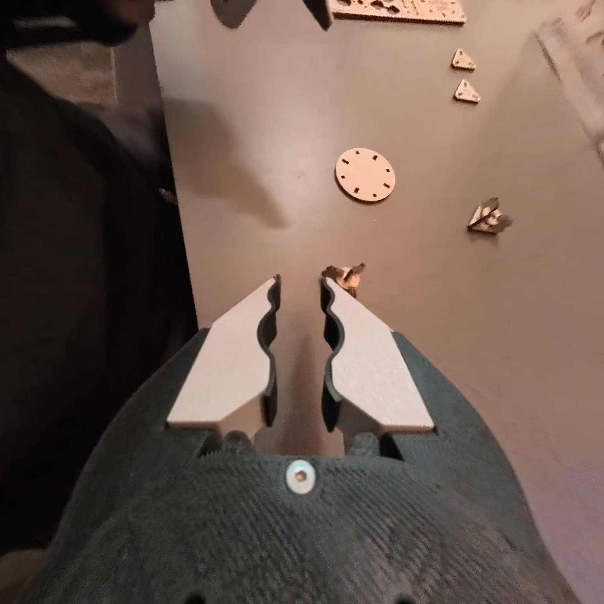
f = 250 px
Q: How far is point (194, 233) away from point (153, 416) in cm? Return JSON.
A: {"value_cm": 14.5}
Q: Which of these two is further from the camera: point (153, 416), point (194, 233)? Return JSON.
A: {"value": "point (194, 233)"}
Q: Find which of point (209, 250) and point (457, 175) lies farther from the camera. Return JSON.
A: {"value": "point (457, 175)"}
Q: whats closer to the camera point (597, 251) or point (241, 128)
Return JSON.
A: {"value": "point (241, 128)"}
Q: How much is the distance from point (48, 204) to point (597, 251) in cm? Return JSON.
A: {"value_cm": 43.1}
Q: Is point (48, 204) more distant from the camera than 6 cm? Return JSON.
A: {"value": true}
